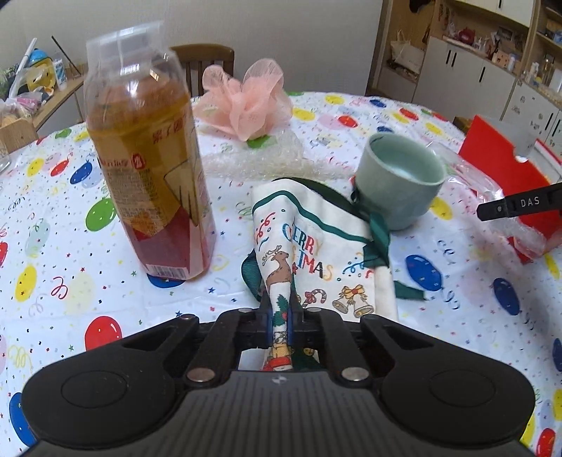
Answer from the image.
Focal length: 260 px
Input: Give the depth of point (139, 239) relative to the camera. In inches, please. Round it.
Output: Roughly 6 inches.
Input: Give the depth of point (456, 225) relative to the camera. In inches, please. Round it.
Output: Roughly 11 inches.
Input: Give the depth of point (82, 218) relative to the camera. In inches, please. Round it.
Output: Roughly 9 inches.
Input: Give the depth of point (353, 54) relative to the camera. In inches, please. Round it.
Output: Roughly 40 inches.
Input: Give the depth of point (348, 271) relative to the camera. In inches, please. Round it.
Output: Roughly 8 inches.
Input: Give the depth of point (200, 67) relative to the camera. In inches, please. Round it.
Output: Roughly 34 inches.
